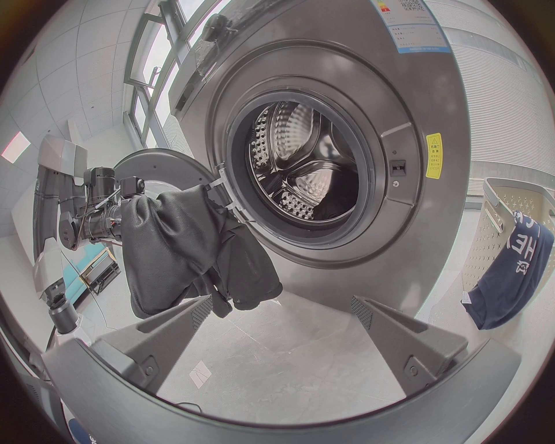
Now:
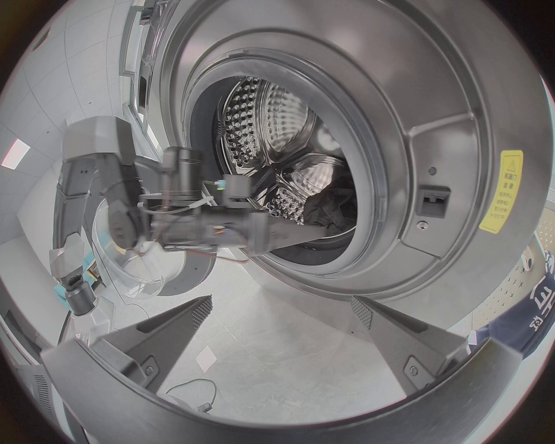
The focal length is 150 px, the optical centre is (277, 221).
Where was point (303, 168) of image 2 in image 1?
[305, 174]
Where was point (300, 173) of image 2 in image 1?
[303, 178]
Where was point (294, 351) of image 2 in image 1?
[305, 337]
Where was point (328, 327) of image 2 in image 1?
[334, 311]
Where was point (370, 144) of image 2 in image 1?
[363, 142]
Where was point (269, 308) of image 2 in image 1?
[277, 301]
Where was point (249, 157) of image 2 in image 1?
[259, 164]
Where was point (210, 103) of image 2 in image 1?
[253, 114]
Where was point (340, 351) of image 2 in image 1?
[348, 332]
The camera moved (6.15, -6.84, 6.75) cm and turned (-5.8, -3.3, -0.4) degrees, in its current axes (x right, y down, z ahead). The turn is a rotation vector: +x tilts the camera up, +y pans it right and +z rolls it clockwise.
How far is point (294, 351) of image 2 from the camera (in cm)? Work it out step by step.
Same point in image 1: (305, 337)
Lens distortion: too large to triangulate
Estimated depth ≈ 37.6 cm
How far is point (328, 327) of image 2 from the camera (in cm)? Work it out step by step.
Same point in image 1: (334, 311)
Lens distortion: too large to triangulate
Estimated depth ≈ 40.4 cm
